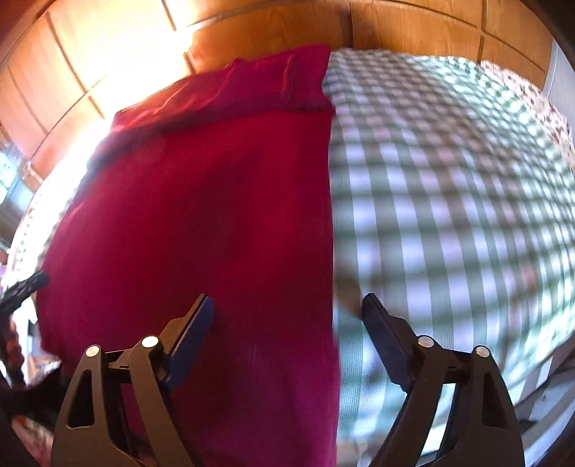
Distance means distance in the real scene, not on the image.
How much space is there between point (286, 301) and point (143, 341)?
0.08m

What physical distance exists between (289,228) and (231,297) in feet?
0.18

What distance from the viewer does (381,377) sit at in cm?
9.7

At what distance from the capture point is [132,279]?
0.453 ft

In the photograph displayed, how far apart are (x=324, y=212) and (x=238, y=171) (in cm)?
7.8

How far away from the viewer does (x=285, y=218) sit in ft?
0.47

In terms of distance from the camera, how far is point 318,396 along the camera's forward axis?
0.10 metres

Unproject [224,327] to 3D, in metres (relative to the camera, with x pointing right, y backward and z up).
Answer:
(-0.037, -0.116, -0.049)

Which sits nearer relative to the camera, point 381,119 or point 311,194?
point 311,194

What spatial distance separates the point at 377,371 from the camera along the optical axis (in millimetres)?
100

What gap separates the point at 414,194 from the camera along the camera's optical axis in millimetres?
140

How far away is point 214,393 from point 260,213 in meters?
0.12

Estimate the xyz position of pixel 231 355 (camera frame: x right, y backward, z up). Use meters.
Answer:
(-0.032, -0.109, -0.063)

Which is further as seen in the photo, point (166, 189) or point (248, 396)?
point (166, 189)

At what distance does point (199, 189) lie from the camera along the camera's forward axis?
16.6 centimetres

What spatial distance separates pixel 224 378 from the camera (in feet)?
0.34

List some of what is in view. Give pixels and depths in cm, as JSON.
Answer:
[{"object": "green-and-white bedspread", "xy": [449, 201], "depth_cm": 13.2}, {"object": "red garment", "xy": [216, 215], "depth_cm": 15.2}]
